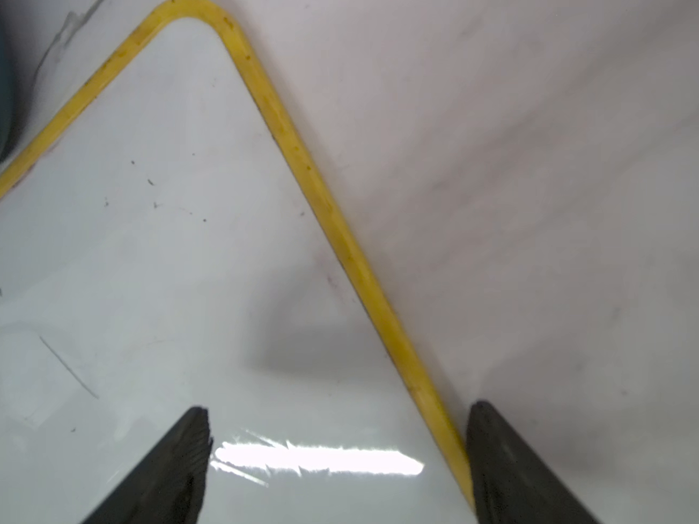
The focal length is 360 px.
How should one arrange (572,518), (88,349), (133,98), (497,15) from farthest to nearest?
(88,349) > (133,98) > (497,15) > (572,518)

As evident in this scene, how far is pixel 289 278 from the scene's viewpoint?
112 millimetres

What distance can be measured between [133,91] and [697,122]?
15.5 centimetres

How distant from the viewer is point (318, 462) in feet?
0.394

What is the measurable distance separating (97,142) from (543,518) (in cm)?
15.6

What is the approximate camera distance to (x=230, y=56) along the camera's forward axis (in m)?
0.104

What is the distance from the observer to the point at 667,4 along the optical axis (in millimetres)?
78

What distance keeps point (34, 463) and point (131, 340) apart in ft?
0.262

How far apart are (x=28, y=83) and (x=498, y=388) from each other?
0.186 metres

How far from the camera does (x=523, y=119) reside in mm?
89

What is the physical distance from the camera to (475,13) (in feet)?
0.286

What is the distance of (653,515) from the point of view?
0.097 meters

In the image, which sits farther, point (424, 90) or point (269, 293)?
point (269, 293)

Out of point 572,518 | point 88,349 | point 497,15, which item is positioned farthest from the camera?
point 88,349

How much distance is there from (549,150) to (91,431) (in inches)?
7.18

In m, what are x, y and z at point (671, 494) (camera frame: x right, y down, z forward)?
(0.078, 0.052, 0.095)

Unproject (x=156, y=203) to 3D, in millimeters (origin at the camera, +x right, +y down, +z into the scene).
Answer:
(-66, -19, 118)

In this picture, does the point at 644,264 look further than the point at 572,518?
Yes

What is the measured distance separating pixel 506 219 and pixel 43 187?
0.528 ft

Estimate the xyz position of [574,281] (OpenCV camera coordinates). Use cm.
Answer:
(5.6, 0.4, 9.2)

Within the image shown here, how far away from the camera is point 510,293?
0.097 metres

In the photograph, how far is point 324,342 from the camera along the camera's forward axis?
113 millimetres
